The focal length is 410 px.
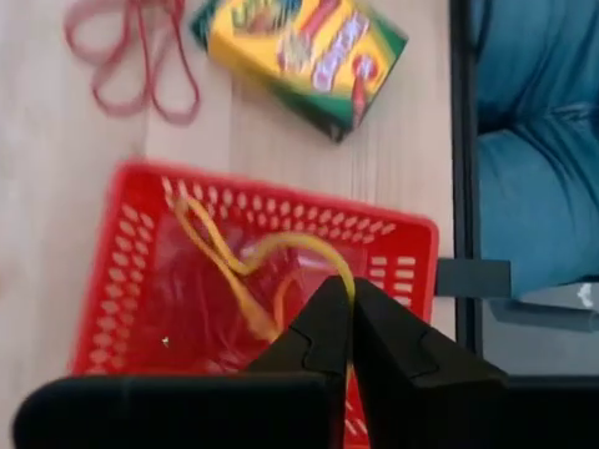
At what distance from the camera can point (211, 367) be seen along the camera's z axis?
217 millimetres

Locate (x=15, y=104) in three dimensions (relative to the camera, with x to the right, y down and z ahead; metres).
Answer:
(-0.148, -0.063, 0.214)

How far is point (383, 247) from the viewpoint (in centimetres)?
22.8

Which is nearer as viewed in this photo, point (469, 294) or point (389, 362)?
point (389, 362)

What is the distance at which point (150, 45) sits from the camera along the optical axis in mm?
233

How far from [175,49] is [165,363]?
176 millimetres

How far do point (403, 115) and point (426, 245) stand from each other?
4.24 inches

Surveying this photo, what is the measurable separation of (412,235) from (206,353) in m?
0.126

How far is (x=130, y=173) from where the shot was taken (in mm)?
168

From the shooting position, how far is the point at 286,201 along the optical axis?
0.189m

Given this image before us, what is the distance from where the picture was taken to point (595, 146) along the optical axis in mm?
511

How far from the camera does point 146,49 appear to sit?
0.763 ft

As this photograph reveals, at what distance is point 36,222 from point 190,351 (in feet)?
0.337

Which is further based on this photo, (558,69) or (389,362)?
(558,69)

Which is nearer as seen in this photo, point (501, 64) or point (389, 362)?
point (389, 362)

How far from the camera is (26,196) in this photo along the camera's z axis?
8.27 inches

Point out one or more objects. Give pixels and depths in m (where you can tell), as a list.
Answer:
- red basket (134, 261): 0.196 m
- yellow rubber band (236, 265)

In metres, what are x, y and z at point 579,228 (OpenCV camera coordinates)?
(0.367, 0.006, 0.513)
